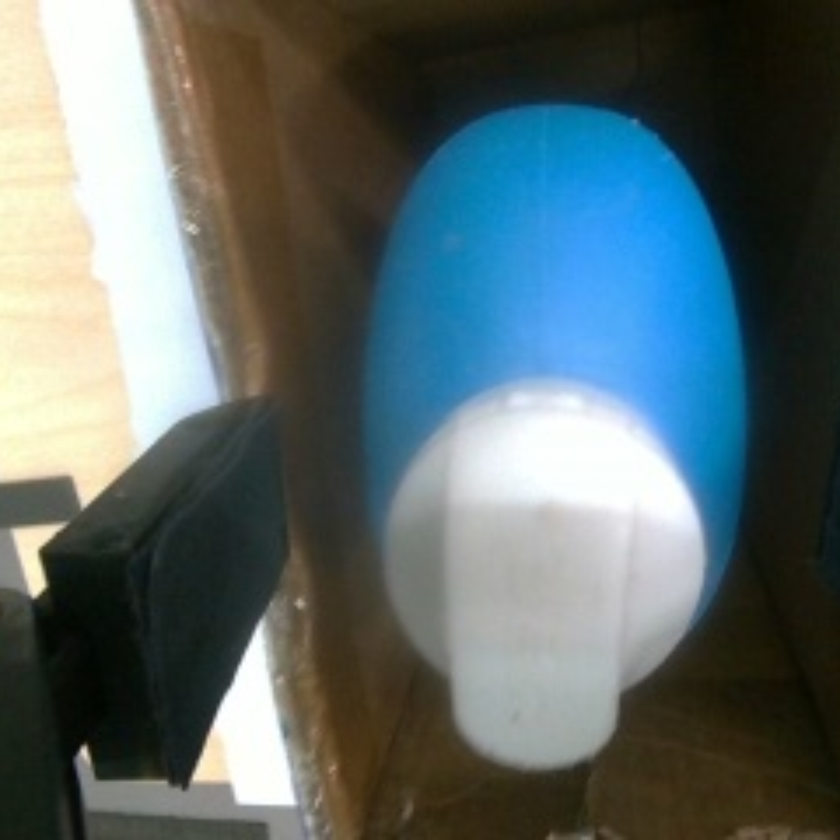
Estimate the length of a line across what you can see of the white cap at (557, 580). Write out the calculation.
True size ≈ 3.2 cm
Endpoints: (462, 407), (620, 692)
Apparent size = √((620 - 462)² + (692 - 407)²) = 326 px
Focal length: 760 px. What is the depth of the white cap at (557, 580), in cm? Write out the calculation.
Distance = focal length · true size / apparent size = 760 · 3.2 / 326 = 7.5 cm
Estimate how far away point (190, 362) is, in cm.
29.2
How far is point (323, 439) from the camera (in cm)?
13.5
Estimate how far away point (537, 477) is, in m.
0.07
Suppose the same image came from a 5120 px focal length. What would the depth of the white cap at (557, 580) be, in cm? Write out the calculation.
Distance = focal length · true size / apparent size = 5120 · 3.2 / 326 = 50.3 cm
